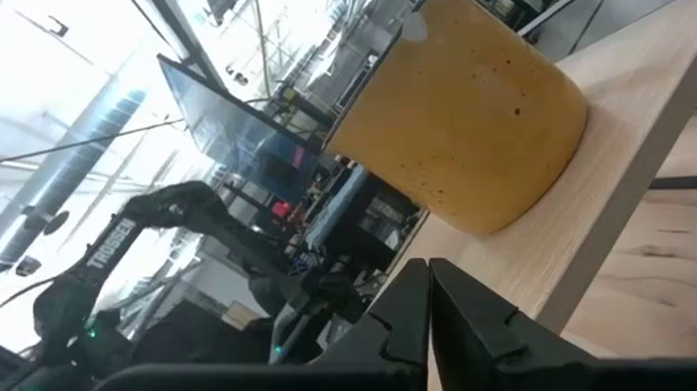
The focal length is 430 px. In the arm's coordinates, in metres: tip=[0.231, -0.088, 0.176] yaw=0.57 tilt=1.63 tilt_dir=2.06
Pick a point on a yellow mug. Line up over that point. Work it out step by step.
Yellow mug: pixel (469, 119)
Spot straight below the gripper: below the image
Gap right in the image ~ 0.042 m
Gap up in the image ~ 0.084 m
Image right, in the arm's axes = (cos(yaw), sin(yaw)) = (cos(0.57), sin(0.57)) = (0.842, 0.540)
Image up, in the arm's axes = (-sin(yaw), cos(yaw)) = (-0.540, 0.842)
Move = gap right * image right + gap up * image up = 0.042 * (0.842, 0.540) + 0.084 * (-0.540, 0.842) = (-0.010, 0.093) m
Goal = tip + move = (0.231, -0.088) + (-0.010, 0.093) = (0.221, 0.005) m
Length of the move = sqrt((-0.010)**2 + 0.093**2) = 0.094 m
Lined up already (within 0.02 m)? 0.094 >= 0.02, so no
